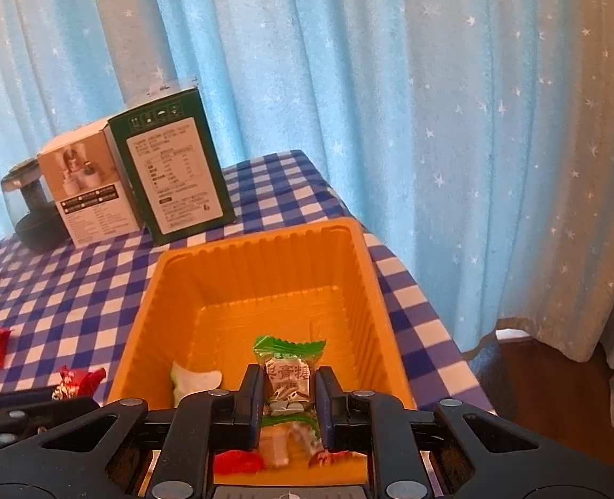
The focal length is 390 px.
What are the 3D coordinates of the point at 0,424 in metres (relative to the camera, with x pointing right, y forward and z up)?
(-0.107, 0.099, -0.059)

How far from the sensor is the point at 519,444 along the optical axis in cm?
6.7

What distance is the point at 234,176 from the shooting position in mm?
735

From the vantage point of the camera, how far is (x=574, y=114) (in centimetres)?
76.5

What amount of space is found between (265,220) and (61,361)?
1.093 ft

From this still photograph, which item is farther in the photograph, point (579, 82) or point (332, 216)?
point (579, 82)

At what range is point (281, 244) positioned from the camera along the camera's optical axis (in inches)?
16.15

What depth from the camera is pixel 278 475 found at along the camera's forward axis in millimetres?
198

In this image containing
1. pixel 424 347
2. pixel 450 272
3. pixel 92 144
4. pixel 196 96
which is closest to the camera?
pixel 424 347

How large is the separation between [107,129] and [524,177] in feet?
2.883

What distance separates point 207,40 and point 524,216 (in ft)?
2.818

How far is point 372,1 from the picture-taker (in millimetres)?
651

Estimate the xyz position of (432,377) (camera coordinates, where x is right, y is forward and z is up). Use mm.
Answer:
(104, 306, -103)

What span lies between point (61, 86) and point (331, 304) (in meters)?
0.815

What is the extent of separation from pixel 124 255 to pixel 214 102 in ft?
1.362

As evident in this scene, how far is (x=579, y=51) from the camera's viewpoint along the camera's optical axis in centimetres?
67.5

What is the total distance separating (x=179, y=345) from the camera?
36.6cm

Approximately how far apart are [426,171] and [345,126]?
200mm

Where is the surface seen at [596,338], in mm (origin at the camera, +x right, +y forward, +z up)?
(914, 996, -256)

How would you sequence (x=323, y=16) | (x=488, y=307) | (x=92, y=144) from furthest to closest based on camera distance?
(x=488, y=307) → (x=323, y=16) → (x=92, y=144)

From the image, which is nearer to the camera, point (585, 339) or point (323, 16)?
point (323, 16)

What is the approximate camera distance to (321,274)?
422 mm

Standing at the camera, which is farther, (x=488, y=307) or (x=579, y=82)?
(x=488, y=307)
